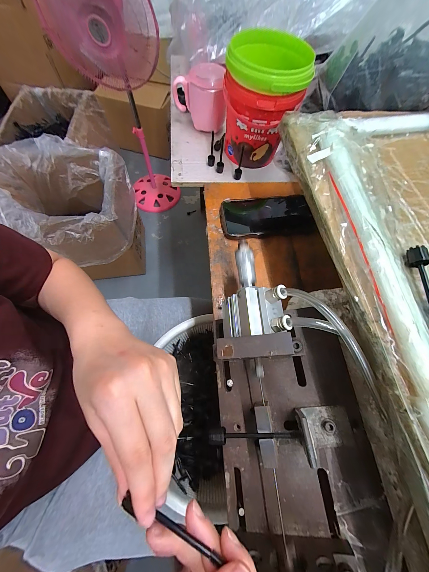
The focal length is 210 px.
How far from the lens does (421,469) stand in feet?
0.448

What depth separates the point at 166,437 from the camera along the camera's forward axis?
0.133 m

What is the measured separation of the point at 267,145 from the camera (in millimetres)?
382

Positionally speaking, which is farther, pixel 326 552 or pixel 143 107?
pixel 143 107

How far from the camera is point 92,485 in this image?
0.326 metres

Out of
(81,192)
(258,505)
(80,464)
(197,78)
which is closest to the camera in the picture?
(258,505)

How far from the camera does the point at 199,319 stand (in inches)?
18.91

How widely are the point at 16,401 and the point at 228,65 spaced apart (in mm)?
517

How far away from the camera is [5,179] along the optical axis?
742mm

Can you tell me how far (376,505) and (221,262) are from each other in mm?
310

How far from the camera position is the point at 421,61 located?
285 mm

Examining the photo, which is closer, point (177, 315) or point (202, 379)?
point (202, 379)

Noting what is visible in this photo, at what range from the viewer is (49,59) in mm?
1105

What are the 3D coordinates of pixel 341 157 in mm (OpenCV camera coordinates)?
(140, -141, 226)

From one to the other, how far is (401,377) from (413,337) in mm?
30

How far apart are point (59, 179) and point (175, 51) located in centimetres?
58.1

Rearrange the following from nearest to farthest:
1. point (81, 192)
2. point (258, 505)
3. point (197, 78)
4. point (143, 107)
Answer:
point (258, 505) < point (197, 78) < point (81, 192) < point (143, 107)

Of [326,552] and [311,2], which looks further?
[311,2]

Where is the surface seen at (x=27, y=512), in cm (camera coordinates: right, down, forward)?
(-26.5, 32.1, 29.1)

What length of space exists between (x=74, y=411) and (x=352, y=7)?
76.7 cm

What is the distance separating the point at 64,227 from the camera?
644mm

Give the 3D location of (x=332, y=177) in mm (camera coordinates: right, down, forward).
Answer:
(128, -119, 225)

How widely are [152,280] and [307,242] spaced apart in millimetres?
898
